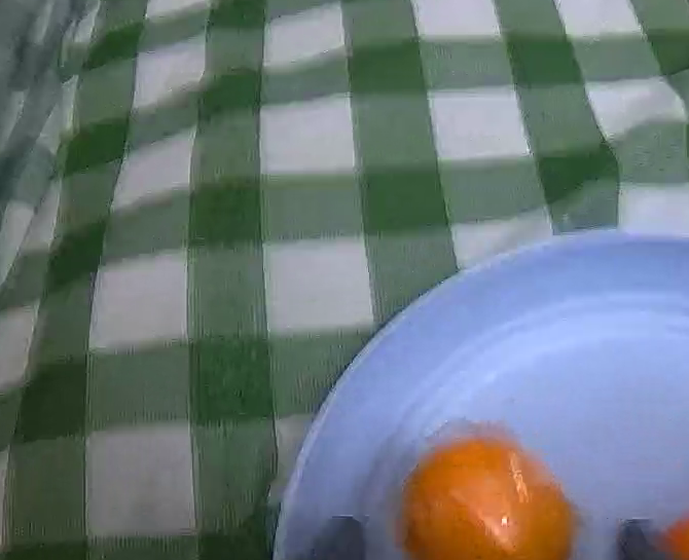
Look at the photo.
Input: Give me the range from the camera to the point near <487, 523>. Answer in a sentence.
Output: The camera's distance to the point near <487, 523> comes out to 12.1 centimeters.
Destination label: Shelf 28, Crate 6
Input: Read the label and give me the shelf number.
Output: Shelf 28
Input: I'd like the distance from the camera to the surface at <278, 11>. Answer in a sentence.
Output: The distance between the lens and the surface at <278, 11> is 30.7 centimeters.
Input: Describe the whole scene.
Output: A light blue plate sits on a green and white checked cloth. A shiny, round orange item is on the plate, and part of another orange item shows at the right edge. Two dark gripper tips are visible along the bottom of the view.
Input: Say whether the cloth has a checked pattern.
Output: Yes, it is checked.
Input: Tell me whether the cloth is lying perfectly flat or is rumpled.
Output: The cloth is slightly rumpled, with some folds toward the left side.
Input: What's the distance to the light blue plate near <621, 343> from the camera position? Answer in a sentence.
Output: The distance from the camera to the light blue plate near <621, 343> is 20.5 centimeters.
